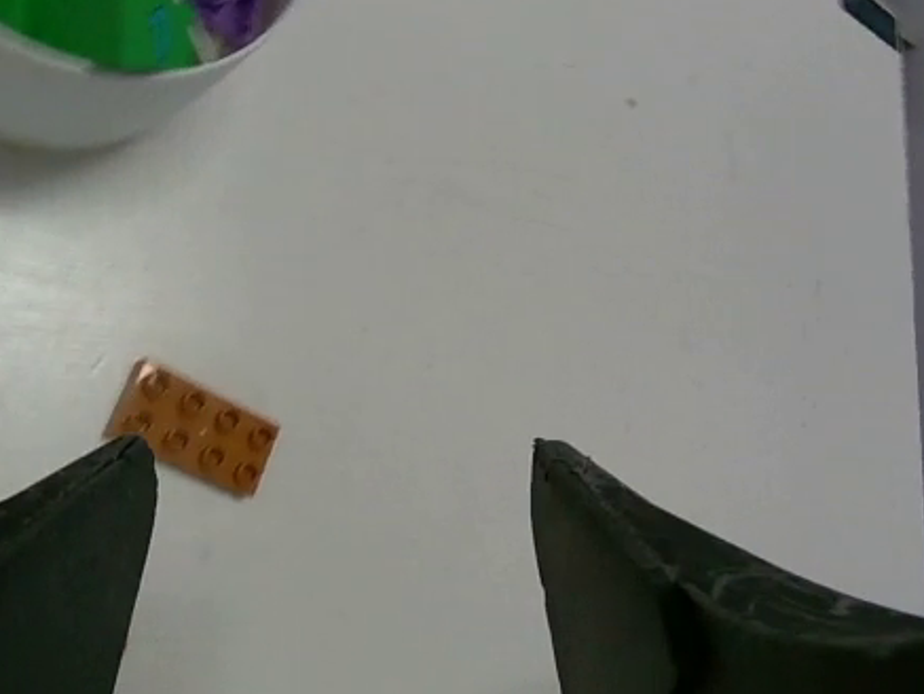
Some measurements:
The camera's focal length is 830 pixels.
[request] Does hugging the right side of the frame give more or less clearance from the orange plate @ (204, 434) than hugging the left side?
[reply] more
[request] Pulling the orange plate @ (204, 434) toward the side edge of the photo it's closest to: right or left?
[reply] left
